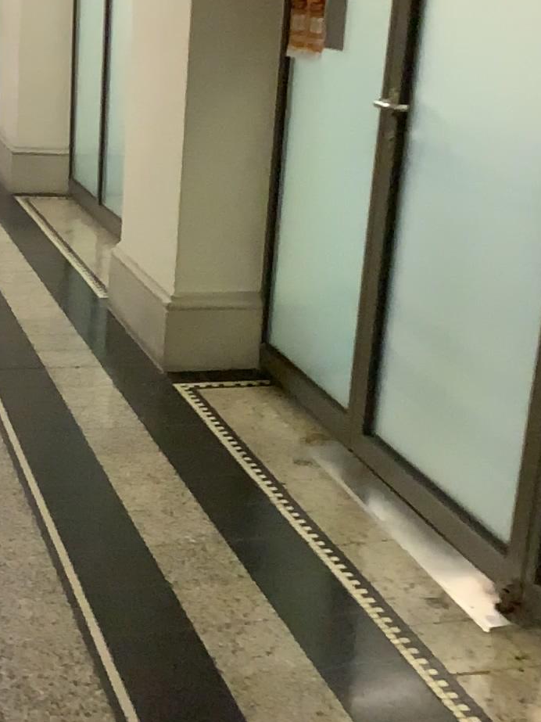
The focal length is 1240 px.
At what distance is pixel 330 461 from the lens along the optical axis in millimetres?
3602

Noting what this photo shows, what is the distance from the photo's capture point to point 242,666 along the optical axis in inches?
99.0

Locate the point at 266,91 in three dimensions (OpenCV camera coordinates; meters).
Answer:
(-0.01, -0.90, 4.15)

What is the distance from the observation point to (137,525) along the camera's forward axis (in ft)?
10.2

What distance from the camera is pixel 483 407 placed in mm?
3068

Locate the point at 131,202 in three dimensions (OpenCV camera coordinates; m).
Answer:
(-0.53, -0.61, 4.75)

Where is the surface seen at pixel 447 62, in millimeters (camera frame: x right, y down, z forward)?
(462, -778, 3243)

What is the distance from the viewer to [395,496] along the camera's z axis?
11.1ft

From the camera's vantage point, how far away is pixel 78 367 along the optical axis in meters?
4.24

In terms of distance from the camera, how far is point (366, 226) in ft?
11.6

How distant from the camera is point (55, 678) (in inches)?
94.6

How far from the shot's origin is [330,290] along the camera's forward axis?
13.7 ft
